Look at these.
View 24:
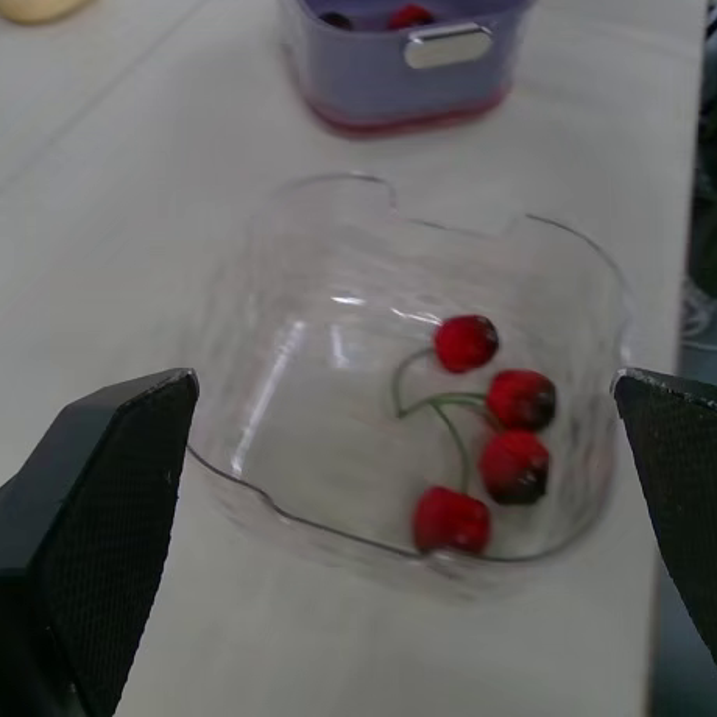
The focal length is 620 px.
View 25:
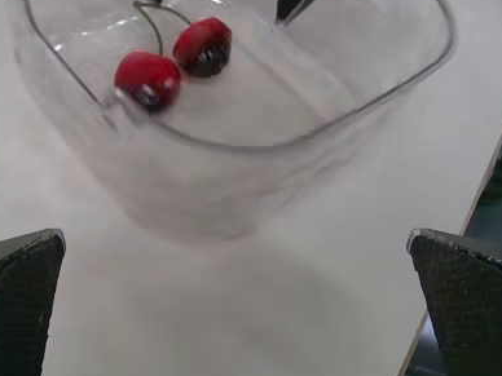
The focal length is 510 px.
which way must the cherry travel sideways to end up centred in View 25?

right

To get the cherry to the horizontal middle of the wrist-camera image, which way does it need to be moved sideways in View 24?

left

